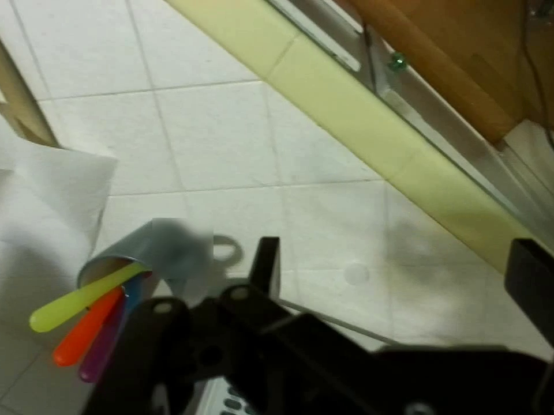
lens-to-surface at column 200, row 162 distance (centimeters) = 44.9
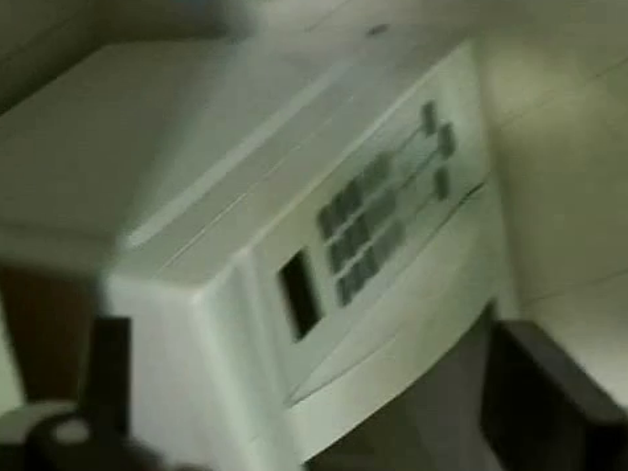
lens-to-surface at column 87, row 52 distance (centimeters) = 70.1
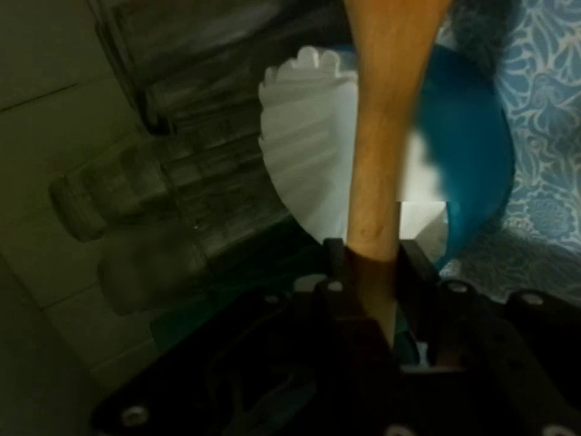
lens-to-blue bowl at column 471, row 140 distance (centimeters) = 17.8
